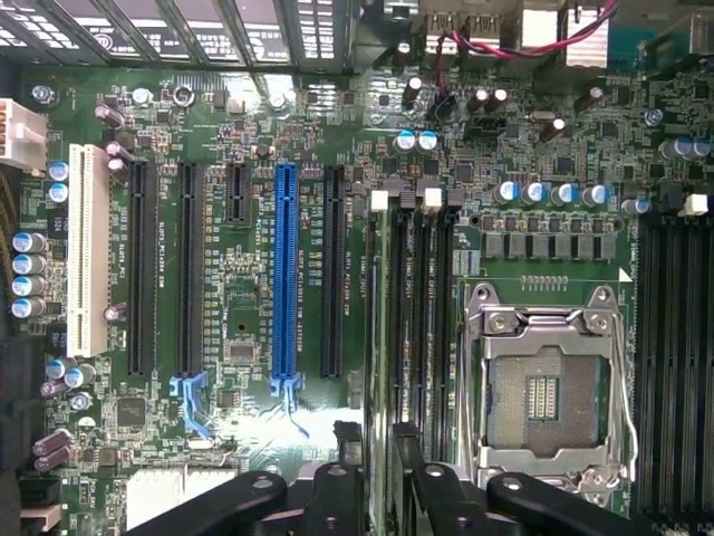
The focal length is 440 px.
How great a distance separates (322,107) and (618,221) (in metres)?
0.144

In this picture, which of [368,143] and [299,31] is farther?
[368,143]

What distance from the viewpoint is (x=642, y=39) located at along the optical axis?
0.190 meters

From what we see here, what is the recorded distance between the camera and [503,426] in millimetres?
196

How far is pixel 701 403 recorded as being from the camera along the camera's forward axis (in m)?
0.201

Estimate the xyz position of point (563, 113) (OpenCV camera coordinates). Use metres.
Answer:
(0.095, -0.073, 0.199)

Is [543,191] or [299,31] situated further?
[543,191]

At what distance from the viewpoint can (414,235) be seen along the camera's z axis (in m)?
0.195

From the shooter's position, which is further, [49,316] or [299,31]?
[49,316]

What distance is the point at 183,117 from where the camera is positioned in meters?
0.191

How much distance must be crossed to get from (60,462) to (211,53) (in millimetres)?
186

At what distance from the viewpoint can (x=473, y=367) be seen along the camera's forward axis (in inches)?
7.73

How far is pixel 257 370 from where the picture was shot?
0.194 m

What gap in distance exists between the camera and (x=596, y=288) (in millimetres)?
200

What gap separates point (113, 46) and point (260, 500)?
180 mm

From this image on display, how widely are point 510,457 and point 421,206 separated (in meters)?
0.118

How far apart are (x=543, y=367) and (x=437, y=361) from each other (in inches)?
1.90

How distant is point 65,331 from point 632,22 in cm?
27.2

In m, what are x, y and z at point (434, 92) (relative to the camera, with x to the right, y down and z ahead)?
(0.035, -0.081, 0.196)

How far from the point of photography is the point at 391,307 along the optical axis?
195 millimetres

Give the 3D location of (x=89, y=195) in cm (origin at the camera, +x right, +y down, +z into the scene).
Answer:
(-10.8, -3.1, 17.7)
